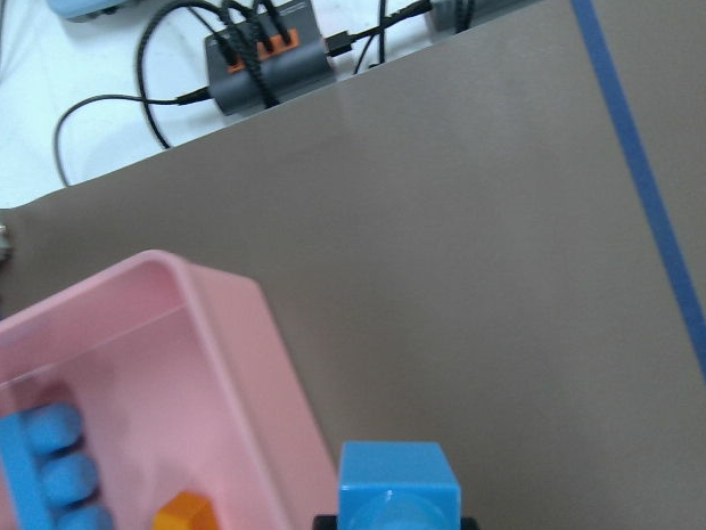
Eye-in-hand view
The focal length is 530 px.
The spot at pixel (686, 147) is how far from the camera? about 0.274m
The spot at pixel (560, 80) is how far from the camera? about 0.287m
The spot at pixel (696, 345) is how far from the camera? about 0.271m
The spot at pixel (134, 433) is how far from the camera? about 0.333m
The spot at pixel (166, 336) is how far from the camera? about 0.329m
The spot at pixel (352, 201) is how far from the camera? about 0.308m
